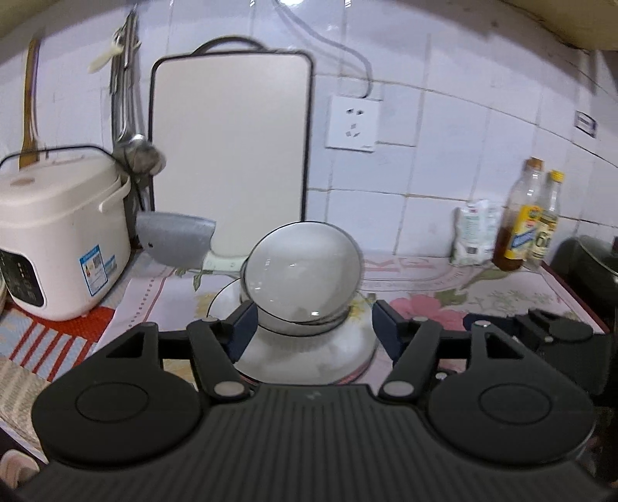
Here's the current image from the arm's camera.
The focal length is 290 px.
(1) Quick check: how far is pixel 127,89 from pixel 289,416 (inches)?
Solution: My estimate is 22.2 inches.
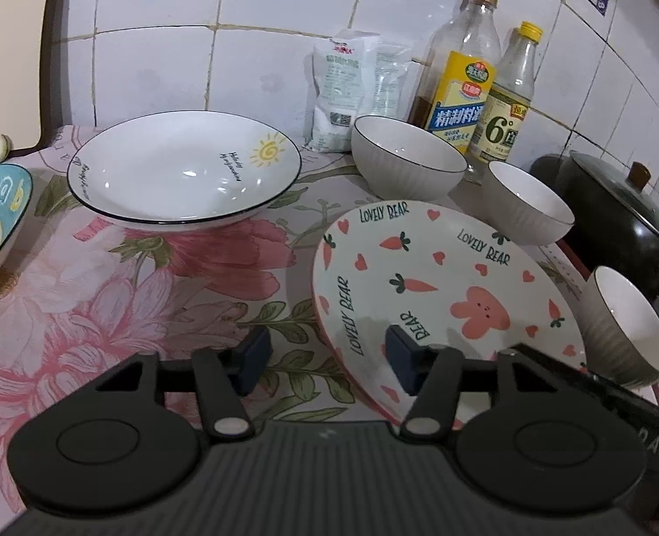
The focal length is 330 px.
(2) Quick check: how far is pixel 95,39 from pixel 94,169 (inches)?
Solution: My estimate is 7.6 inches.
